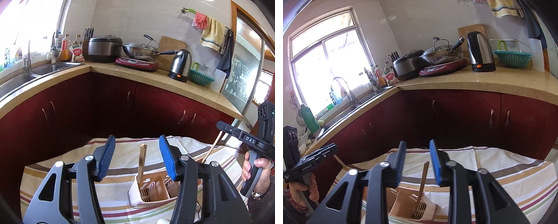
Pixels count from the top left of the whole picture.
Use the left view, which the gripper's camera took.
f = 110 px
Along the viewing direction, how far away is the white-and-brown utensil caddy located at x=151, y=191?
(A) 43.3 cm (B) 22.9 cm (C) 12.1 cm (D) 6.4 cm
B
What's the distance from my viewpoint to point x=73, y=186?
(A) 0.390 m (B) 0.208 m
B
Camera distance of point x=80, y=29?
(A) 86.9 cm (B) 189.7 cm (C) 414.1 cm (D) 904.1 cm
A
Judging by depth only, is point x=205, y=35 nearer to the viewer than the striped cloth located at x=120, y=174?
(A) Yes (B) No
B
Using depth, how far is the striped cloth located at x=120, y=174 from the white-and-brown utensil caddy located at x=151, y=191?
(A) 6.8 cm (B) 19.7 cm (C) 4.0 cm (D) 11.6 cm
D
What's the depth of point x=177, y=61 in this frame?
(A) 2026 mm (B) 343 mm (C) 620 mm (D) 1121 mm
C
